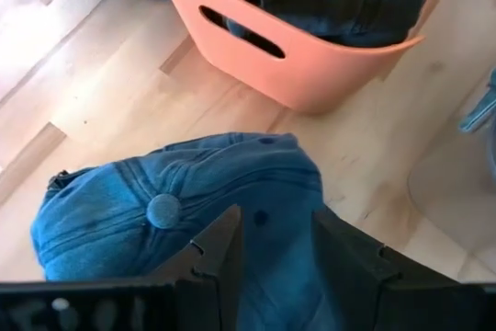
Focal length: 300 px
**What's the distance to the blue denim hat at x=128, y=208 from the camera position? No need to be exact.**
Approximately 16 centimetres.

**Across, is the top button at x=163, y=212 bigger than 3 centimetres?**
No.

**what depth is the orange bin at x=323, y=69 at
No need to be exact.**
Approximately 17 centimetres.

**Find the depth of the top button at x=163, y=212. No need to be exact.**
Approximately 15 centimetres.

